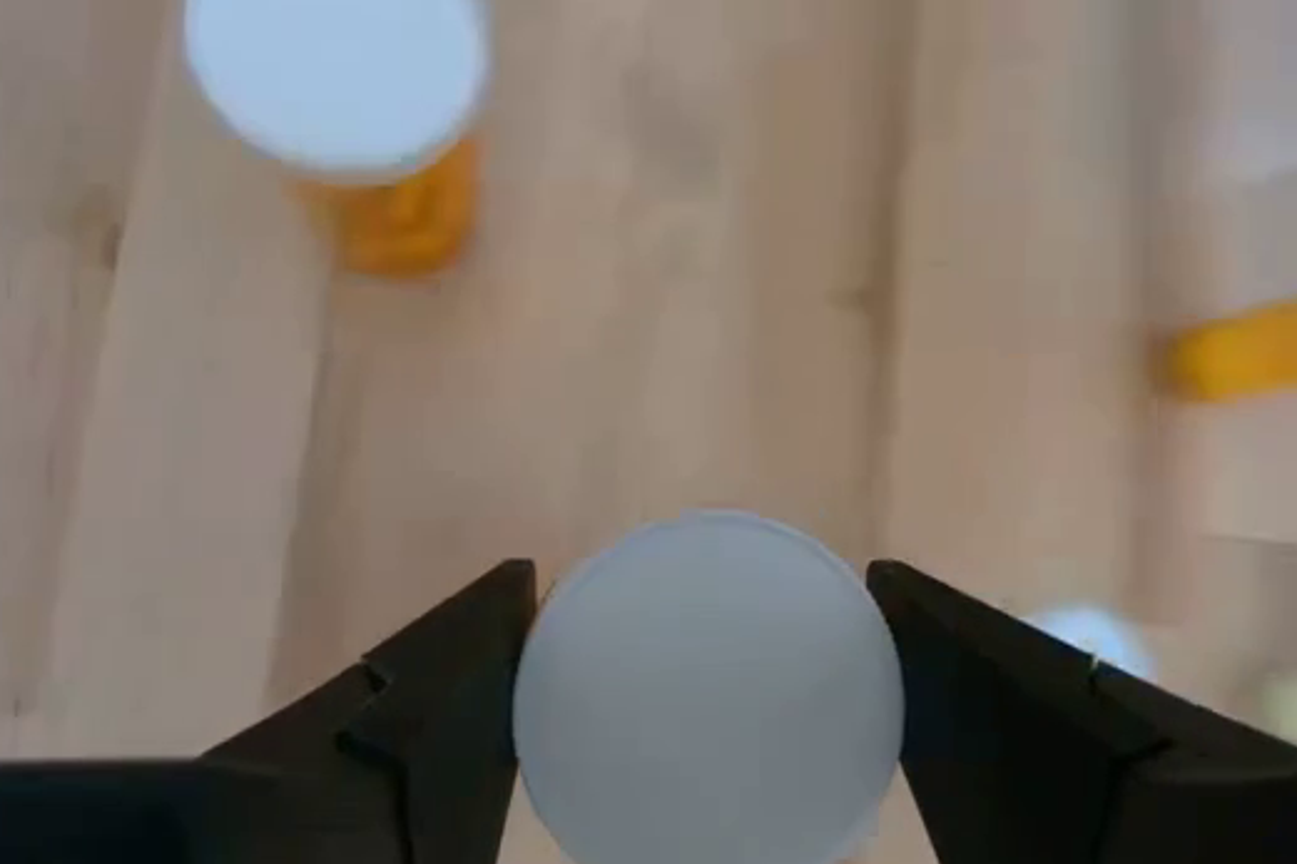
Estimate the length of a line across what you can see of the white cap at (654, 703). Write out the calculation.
Actual size ≈ 4.2 cm
Edge pixels: (514, 703), (902, 703)
Size in the image = 902 − 514 = 388 px
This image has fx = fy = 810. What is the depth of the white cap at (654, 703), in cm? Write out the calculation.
Distance from the camera = focal length × actual size / size in the image = 810 × 4.2 / 388 = 8.8 cm
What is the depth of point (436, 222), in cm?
16.1
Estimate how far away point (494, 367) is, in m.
0.18
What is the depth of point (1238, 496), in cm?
21.6
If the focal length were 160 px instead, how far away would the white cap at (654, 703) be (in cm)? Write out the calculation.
Distance from the camera = focal length × actual size / size in the image = 160 × 4.2 / 388 = 1.7 cm
